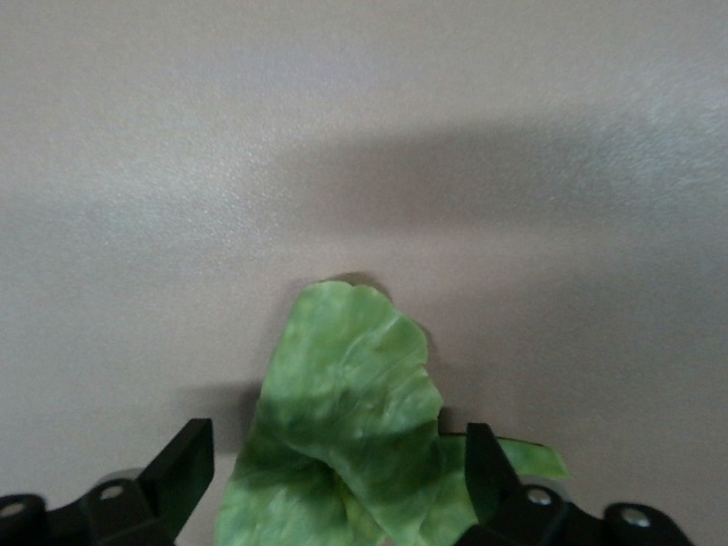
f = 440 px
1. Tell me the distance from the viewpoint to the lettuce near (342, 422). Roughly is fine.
~6 inches
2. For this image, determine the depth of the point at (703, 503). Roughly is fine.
~6 inches
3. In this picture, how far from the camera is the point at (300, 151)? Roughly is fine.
~6 inches
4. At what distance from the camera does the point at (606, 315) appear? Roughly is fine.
~6 inches
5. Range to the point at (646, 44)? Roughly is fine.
~5 inches
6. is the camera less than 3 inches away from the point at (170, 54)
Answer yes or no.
no
